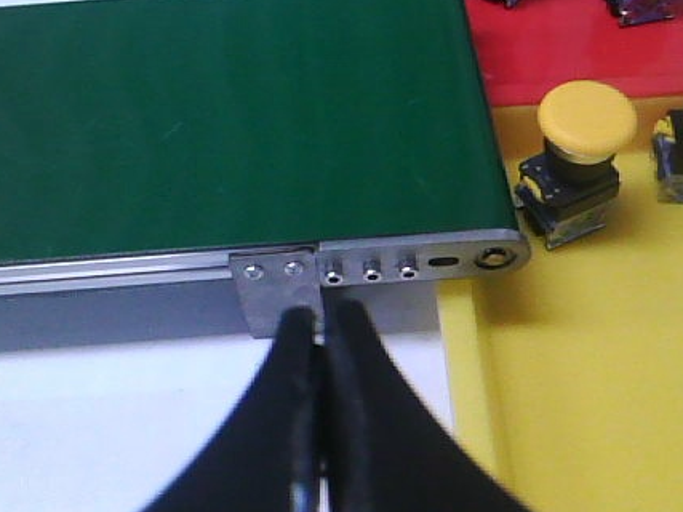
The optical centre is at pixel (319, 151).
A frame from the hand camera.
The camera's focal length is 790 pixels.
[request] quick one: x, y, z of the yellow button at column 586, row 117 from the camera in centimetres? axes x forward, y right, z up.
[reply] (31.4, 10.6, 1.3)
